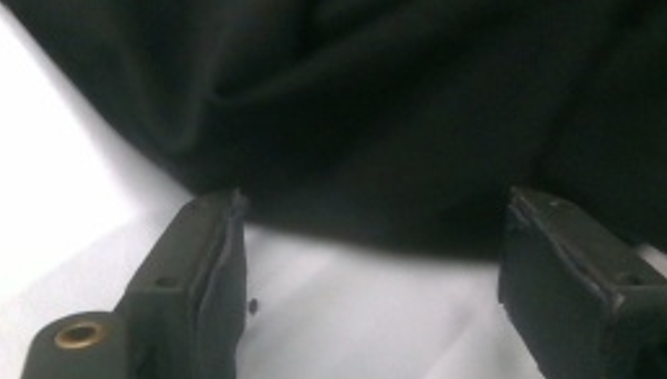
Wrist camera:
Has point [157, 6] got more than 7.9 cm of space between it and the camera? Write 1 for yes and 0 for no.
1
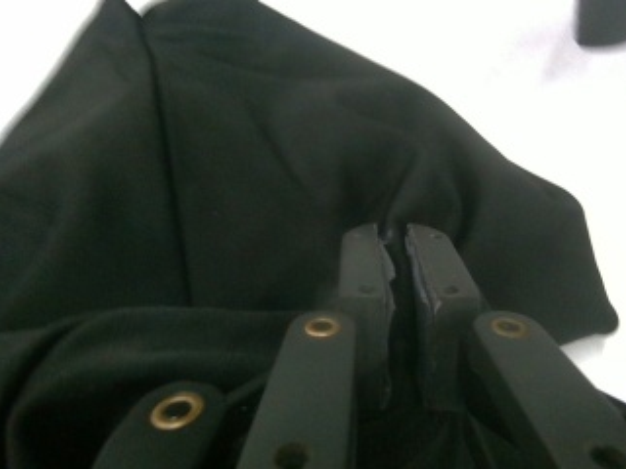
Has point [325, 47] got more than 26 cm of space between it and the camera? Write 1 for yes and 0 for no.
0
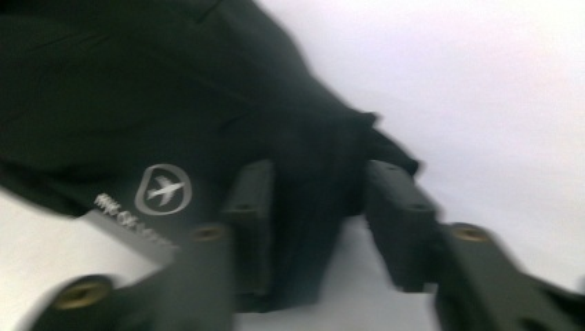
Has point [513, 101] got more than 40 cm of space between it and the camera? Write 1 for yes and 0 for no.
0
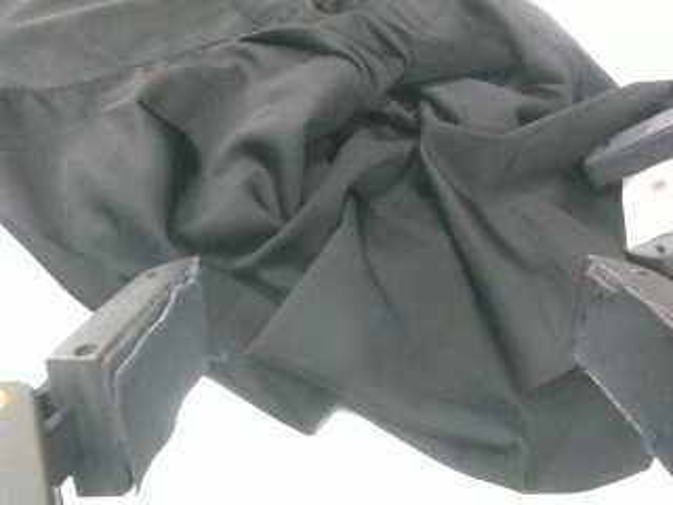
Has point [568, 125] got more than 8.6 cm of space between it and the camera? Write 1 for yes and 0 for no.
1
